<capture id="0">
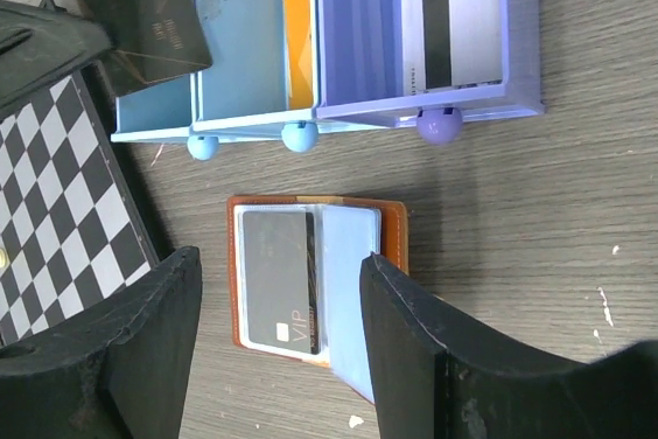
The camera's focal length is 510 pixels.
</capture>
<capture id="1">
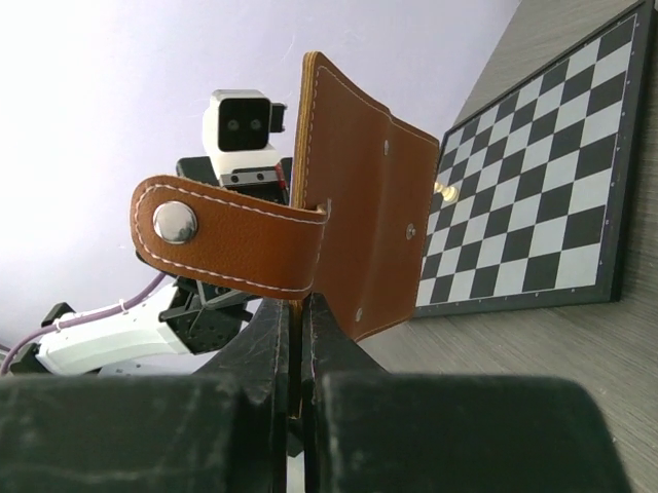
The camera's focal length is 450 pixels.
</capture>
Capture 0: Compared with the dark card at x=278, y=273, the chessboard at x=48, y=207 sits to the left in the photo.
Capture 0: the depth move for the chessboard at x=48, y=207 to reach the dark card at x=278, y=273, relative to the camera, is closer
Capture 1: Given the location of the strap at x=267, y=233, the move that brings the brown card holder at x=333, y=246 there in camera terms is 2 cm left, 0 cm up and 4 cm back.
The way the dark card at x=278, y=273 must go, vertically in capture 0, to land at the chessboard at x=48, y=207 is up.
